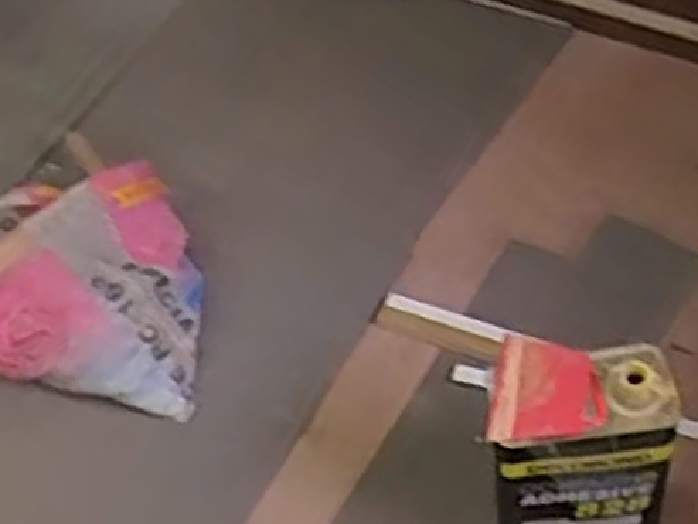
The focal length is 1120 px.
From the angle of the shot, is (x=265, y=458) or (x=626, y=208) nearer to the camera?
(x=265, y=458)

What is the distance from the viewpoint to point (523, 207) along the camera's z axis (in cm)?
139.8

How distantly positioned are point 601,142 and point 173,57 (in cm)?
64.1

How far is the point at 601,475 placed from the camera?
1.008 metres

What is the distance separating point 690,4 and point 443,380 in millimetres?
622

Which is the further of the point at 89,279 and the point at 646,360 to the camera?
the point at 89,279

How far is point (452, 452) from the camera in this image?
4.038ft

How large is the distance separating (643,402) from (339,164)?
2.370 feet

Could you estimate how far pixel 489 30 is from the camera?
5.358 ft

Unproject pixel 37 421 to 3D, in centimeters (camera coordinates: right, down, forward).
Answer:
(-34.6, 17.7, 131.0)

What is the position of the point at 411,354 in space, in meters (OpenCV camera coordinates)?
(0.074, 0.108, 1.318)

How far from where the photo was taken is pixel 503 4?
1.619 m

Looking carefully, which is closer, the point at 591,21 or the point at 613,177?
the point at 613,177

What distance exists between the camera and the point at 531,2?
1597 mm

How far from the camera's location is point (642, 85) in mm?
1452

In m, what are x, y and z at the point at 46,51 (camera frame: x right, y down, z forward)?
(-0.437, -0.306, 1.669)

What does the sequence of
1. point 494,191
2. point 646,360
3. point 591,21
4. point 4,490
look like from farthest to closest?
point 591,21
point 494,191
point 4,490
point 646,360

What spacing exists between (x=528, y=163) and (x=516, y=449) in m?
0.528

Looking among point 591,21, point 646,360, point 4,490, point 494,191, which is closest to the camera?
point 646,360

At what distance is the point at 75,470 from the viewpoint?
4.152 feet

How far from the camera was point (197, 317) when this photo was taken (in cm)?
136.1

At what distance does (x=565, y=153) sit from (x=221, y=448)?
0.558 m

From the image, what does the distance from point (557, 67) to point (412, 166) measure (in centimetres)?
26.0
